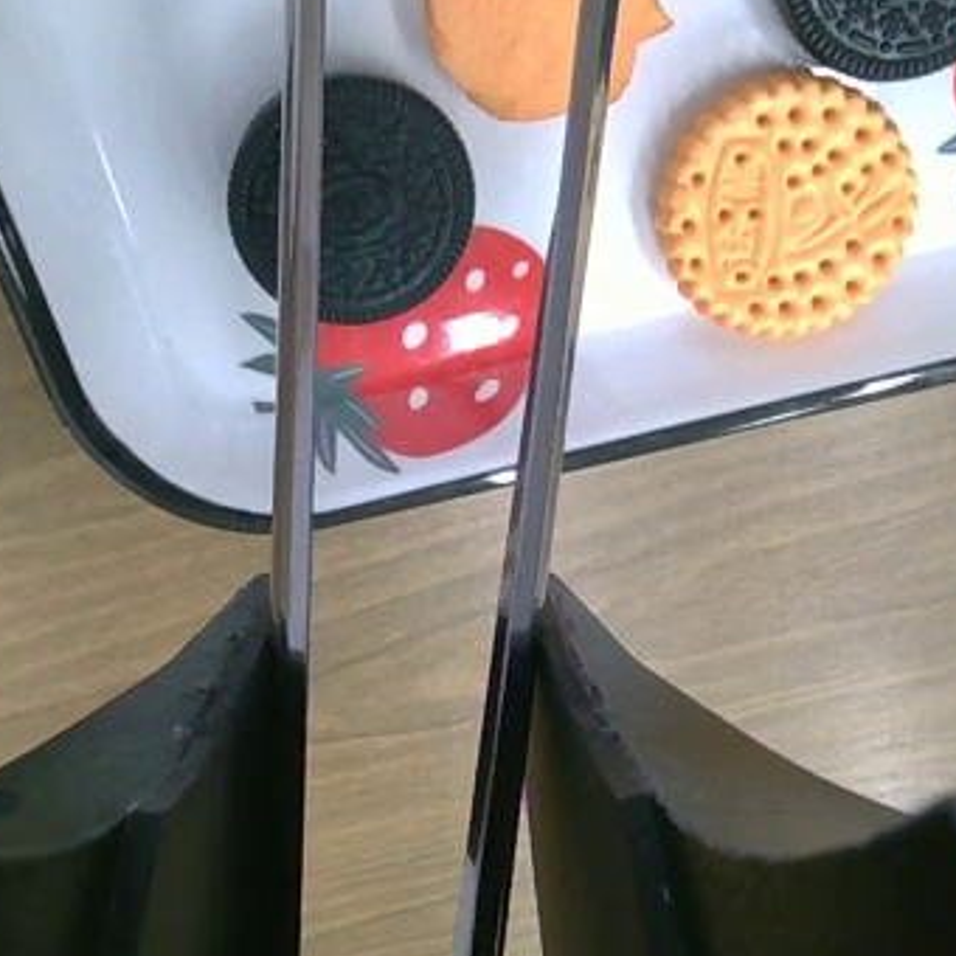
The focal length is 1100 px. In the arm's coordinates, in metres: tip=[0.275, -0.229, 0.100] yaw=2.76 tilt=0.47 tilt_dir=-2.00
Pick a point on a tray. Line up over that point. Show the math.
Tray: pixel (71, 392)
Spot straight below the gripper: (400, 389)
Error right in the picture ≈ -0.065 m
Error up in the picture ≈ 0.005 m
Picture right, in the arm's axes = (cos(yaw), sin(yaw)) = (cos(2.76), sin(2.76)) = (-0.928, 0.372)
Picture up, in the arm's axes = (-sin(yaw), cos(yaw)) = (-0.372, -0.928)
Move = error right × picture right + error up × picture up = -0.065 × (-0.928, 0.372) + 0.005 × (-0.372, -0.928) = (0.058, -0.029) m
Goal = tip + move = (0.275, -0.229) + (0.058, -0.029) = (0.333, -0.258) m
Length of the move = √(0.058² + (-0.029)²) = 0.065 m
Already lined up (within 0.02 m)? 0.065 ≥ 0.02, so no
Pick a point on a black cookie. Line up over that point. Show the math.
Black cookie: pixel (380, 201)
Spot straight below the gripper: (400, 389)
Error right in the picture ≈ -0.002 m
Error up in the picture ≈ 0.041 m
Picture right, in the arm's axes = (cos(yaw), sin(yaw)) = (cos(2.76), sin(2.76)) = (-0.928, 0.372)
Picture up, in the arm's axes = (-sin(yaw), cos(yaw)) = (-0.372, -0.928)
Move = error right × picture right + error up × picture up = -0.002 × (-0.928, 0.372) + 0.041 × (-0.372, -0.928) = (-0.013, -0.039) m
Goal = tip + move = (0.275, -0.229) + (-0.013, -0.039) = (0.262, -0.268) m
Length of the move = √((-0.013)² + (-0.039)²) = 0.041 m
Already lined up (within 0.02 m)? 0.041 ≥ 0.02, so no
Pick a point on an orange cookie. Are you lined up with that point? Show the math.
Orange cookie: pixel (527, 26)
Spot straight below the gripper: (400, 389)
Error right in the picture ≈ 0.022 m
Error up in the picture ≈ 0.070 m
Picture right, in the arm's axes = (cos(yaw), sin(yaw)) = (cos(2.76), sin(2.76)) = (-0.928, 0.372)
Picture up, in the arm's axes = (-sin(yaw), cos(yaw)) = (-0.372, -0.928)
Move = error right × picture right + error up × picture up = 0.022 × (-0.928, 0.372) + 0.070 × (-0.372, -0.928) = (-0.046, -0.057) m
Goal = tip + move = (0.275, -0.229) + (-0.046, -0.057) = (0.229, -0.286) m
Length of the move = √((-0.046)² + (-0.057)²) = 0.073 m
Lined up (within 0.02 m)? 0.073 ≥ 0.02, so no
